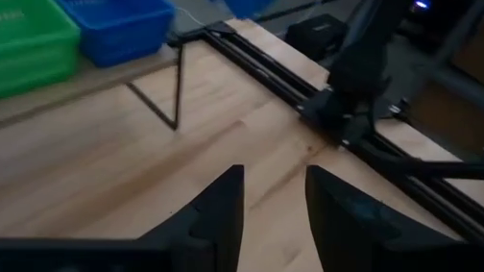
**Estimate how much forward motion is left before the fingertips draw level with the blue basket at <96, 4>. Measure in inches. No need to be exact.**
15 in ahead.

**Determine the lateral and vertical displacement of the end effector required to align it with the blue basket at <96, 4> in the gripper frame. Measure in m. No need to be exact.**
The gripper should go 0.23 m left and 0.07 m up.

